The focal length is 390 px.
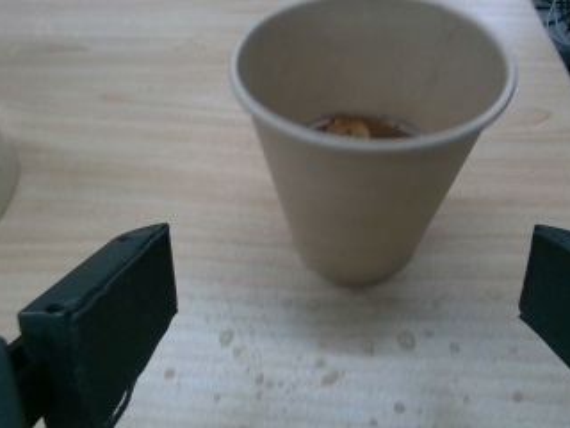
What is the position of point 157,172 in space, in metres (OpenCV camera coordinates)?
(-0.063, -0.021, 0.199)

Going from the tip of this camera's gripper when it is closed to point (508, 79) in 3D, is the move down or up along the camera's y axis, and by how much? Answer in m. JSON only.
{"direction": "up", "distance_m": 0.040}

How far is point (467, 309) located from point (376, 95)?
88 millimetres

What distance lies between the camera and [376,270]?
0.456 feet

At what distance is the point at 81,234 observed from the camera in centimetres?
17.9

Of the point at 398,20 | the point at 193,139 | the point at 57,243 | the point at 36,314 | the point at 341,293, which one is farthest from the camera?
the point at 193,139

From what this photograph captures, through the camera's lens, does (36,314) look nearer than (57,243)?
Yes

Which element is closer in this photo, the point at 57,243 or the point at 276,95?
the point at 276,95

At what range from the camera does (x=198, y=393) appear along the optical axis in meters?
0.13

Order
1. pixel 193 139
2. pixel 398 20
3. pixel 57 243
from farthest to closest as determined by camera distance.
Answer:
pixel 193 139
pixel 57 243
pixel 398 20

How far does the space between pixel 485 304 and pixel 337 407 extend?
0.07 meters

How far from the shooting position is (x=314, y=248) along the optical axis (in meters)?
0.14

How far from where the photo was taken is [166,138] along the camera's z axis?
0.21 meters

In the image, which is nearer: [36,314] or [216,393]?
[36,314]

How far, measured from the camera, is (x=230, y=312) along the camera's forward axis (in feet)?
0.49

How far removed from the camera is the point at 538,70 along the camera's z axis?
22.3 centimetres

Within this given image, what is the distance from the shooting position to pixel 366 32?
12.9 centimetres

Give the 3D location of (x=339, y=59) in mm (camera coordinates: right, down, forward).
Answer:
(19, -55, 136)

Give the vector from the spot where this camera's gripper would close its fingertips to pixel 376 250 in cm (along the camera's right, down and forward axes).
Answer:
(1.3, 0.6, 1.4)

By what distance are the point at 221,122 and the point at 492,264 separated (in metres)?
0.15

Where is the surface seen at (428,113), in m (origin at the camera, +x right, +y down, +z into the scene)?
(0.052, -0.036, 0.136)

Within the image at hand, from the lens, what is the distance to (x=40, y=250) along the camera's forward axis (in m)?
0.18

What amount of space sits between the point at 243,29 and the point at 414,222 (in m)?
0.22

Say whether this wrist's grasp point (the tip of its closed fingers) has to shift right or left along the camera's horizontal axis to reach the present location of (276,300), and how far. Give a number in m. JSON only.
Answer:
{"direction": "left", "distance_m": 0.020}

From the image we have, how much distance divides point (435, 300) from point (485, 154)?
87mm

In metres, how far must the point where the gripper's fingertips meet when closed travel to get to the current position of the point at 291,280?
0.05

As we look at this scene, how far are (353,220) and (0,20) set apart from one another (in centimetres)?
35.2
